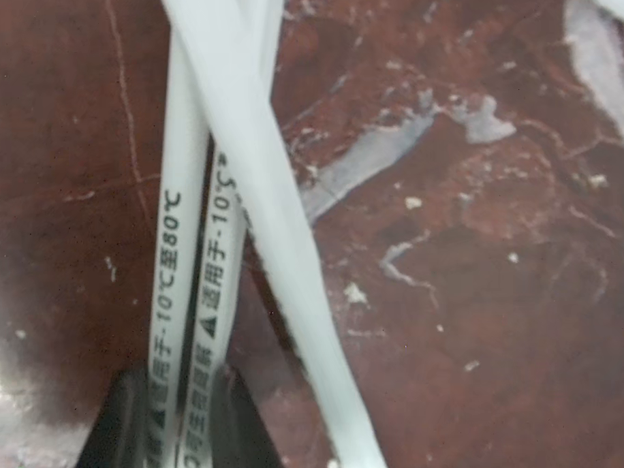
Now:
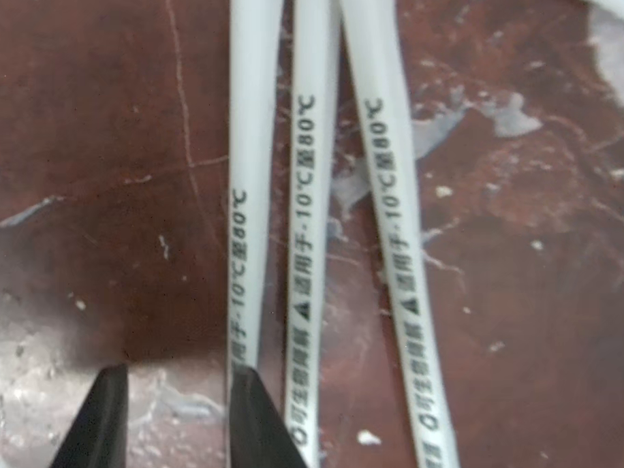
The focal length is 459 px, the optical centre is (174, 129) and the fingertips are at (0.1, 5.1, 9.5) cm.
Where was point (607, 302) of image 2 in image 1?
[587, 316]
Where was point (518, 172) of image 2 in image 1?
[492, 180]
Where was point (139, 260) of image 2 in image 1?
[85, 284]
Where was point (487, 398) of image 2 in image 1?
[463, 421]
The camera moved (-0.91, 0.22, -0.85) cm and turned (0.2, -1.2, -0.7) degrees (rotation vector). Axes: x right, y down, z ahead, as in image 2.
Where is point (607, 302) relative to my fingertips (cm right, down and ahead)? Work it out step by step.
Same point in image 1: (587, 316)
Lens distortion: small
Without the rotation = (587, 316) rotated by (-0.2, 1.2, 0.7) degrees = (603, 327)
Parallax in y = 327 − 302 = 25 px
Pixels from centre = 327 − 129 = 198 px
Depth = (focal length × move down − pixels from centre × move ahead) / parallax = (459 × 0.22 − 198 × (-0.85)) / 25 = (100.98 − (-168.3)) / 25 = 269.28 / 25 = 10.8 cm
Right of the camera ≈ 10.2 cm
Down from the camera ≈ 3.8 cm
From the fingertips = (right, down, depth) − fingertips = (10.2, 3.8, 10.8) − (0.1, 5.1, 9.5) = (10.1, -1.3, 1.3) cm
Between the fingers? no
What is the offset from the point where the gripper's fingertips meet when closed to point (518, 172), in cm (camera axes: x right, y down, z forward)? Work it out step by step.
Same point in image 1: (492, 180)
Lens distortion: small
Without the rotation = (492, 180) rotated by (-0.2, 1.2, 0.7) degrees = (506, 186)
Parallax in y = 186 − 172 = 14 px
Pixels from centre = 186 − 129 = 57 px
Depth = (focal length × move down − pixels from centre × move ahead) / parallax = (459 × 0.22 − 57 × (-0.85)) / 14 = (100.98 − (-48.45)) / 14 = 149.43 / 14 = 10.7 cm
Right of the camera = (x − centre x) × depth / focal length = (518 − 174) × 10.7 / 459 = 8.0 cm
Down from the camera = (y − centre y) × depth / focal length = (172 − 129) × 10.7 / 459 = 1.0 cm
From the fingertips = (right, down, depth) − fingertips = (8.0, 1.0, 10.7) − (0.1, 5.1, 9.5) = (7.9, -4.1, 1.2) cm
Between the fingers? no
